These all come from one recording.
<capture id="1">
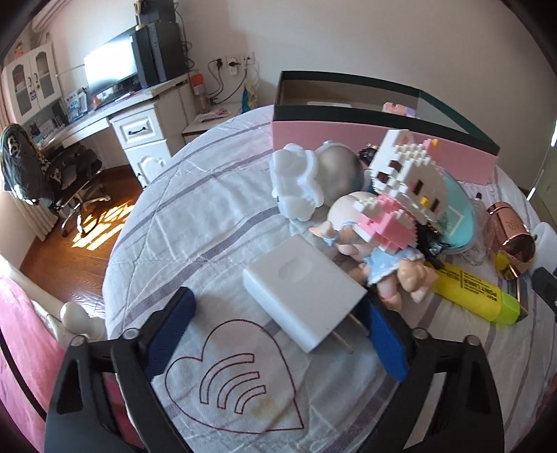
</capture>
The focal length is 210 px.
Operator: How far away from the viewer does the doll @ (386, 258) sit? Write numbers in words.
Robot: Eighty-nine millimetres.
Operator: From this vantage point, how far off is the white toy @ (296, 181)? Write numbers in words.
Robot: One hundred twenty-nine millimetres.
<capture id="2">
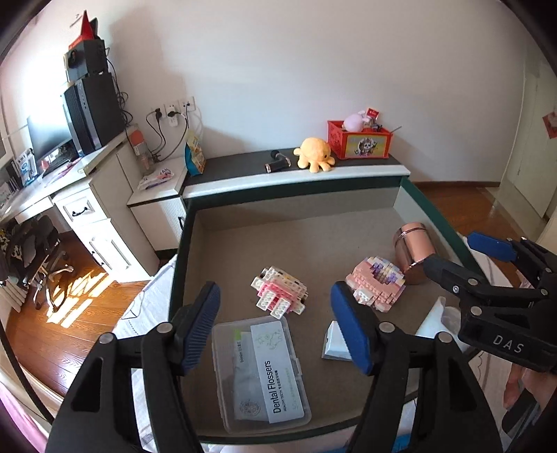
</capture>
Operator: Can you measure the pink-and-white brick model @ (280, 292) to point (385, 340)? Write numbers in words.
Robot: One hundred ten millimetres.
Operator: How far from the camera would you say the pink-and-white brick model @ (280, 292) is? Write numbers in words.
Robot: One hundred seventy millimetres.
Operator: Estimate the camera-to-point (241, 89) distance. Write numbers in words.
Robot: Nine hundred forty-two millimetres.
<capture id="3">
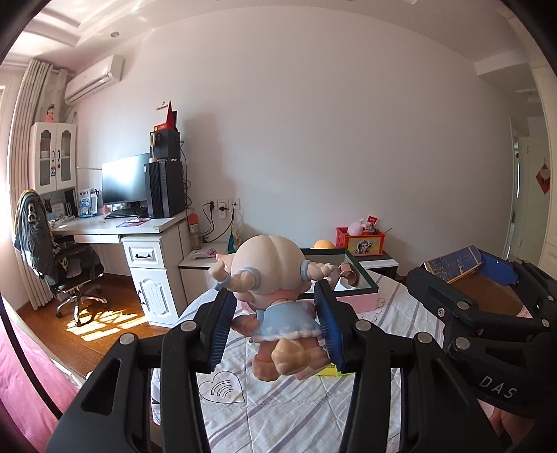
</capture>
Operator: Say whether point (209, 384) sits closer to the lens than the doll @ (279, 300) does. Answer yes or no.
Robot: No.
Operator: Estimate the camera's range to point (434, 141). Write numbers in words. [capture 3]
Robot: One thousand four hundred twenty-five millimetres.
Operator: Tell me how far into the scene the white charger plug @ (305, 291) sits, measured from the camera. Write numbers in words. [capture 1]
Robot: Ninety-three millimetres.
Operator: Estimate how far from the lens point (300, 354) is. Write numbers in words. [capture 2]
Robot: One hundred fifty-seven millimetres.
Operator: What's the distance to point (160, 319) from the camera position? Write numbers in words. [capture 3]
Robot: One thousand two hundred thirty-six millimetres.
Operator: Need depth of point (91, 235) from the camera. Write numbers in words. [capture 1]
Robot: One thousand one hundred forty-seven millimetres.
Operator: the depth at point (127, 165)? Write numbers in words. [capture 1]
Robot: One thousand six hundred twenty-five millimetres.
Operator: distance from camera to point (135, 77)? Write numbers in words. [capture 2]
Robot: Seven hundred fifty-two millimetres.
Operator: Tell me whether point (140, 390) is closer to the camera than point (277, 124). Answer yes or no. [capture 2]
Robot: Yes.
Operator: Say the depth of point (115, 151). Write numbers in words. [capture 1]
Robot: One thousand four hundred ninety-five millimetres.
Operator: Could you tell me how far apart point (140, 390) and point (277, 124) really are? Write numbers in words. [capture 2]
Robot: One thousand two hundred thirty-three millimetres.
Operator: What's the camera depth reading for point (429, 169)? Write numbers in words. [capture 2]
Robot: One thousand four hundred seventeen millimetres.
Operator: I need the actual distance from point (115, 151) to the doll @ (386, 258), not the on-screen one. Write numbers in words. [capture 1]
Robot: Two thousand one hundred ninety-nine millimetres.
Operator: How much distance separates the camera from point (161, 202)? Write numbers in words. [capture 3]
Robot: One thousand two hundred thirty-six millimetres.
